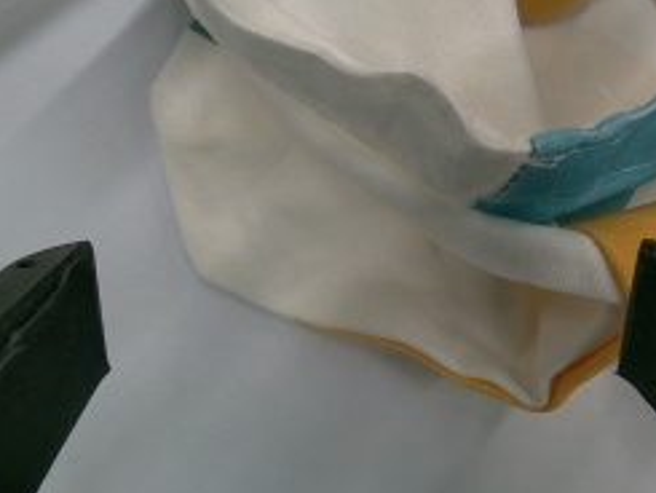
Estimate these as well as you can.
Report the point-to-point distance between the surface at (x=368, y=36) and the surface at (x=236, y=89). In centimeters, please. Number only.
4.0

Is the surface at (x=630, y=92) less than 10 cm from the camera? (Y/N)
N

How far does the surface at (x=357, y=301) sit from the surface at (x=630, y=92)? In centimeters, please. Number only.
11.9

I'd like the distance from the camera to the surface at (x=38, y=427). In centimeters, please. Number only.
7.2

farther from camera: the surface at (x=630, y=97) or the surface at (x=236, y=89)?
surface at (x=630, y=97)

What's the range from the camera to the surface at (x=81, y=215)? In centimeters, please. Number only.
16.6

